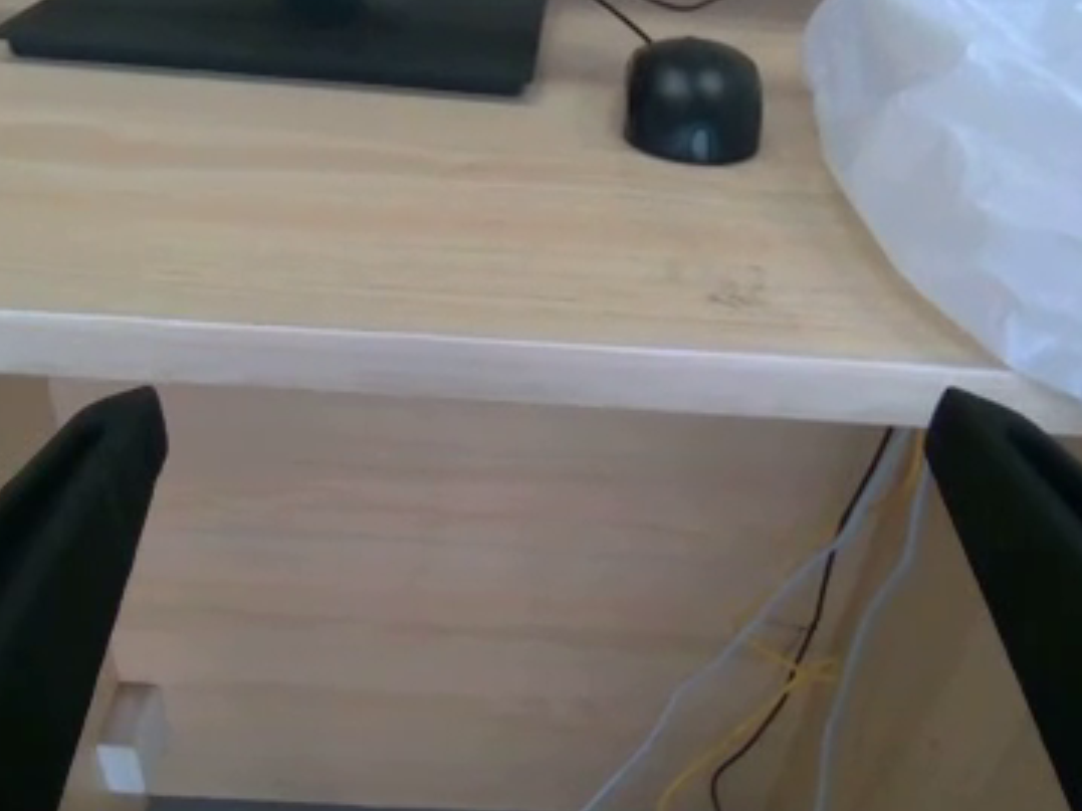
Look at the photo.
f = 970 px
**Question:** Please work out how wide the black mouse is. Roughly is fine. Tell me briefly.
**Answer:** Probably around 5 cm.

